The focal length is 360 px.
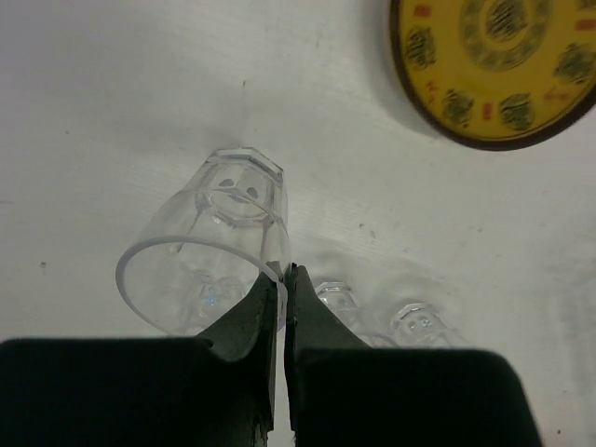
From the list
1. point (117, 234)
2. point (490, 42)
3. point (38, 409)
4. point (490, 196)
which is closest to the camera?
point (38, 409)

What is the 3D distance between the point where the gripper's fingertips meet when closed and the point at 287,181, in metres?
0.112

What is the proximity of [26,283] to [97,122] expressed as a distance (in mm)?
129

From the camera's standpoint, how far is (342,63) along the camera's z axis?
0.221m

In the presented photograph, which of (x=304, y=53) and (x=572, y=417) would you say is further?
(x=304, y=53)

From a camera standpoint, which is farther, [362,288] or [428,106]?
[362,288]

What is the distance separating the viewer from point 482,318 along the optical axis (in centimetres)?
31.6

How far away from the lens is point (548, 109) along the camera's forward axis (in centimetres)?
22.6

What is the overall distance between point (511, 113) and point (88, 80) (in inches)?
10.15

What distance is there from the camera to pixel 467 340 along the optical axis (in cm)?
32.4

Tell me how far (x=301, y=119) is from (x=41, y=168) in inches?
6.51

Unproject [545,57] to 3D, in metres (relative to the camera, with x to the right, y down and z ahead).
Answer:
(0.147, -0.103, 0.219)

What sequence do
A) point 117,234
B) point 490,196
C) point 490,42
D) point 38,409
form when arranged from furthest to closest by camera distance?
1. point 490,196
2. point 117,234
3. point 490,42
4. point 38,409

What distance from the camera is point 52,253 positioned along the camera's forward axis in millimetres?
246

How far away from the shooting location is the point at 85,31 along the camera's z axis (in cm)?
19.9

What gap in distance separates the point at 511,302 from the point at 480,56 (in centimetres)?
20.8

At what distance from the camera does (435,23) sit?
20.3 cm

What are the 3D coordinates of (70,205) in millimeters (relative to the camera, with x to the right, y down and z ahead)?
(-153, -14, 235)

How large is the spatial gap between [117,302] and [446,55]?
0.907 ft

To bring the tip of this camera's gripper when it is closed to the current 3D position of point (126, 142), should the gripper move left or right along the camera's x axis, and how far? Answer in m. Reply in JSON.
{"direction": "left", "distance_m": 0.102}

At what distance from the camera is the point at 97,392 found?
3.2 cm

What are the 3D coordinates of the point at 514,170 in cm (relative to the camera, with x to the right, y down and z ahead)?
(15.4, -4.1, 26.3)

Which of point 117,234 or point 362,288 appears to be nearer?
point 117,234

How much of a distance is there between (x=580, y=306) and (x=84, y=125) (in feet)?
1.377

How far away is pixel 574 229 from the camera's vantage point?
290mm

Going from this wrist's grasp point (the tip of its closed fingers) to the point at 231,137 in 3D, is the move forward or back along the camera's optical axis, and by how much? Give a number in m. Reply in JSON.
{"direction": "forward", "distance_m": 0.082}

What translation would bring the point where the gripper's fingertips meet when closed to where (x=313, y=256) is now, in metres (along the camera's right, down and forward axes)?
(0.015, -0.002, 0.123)
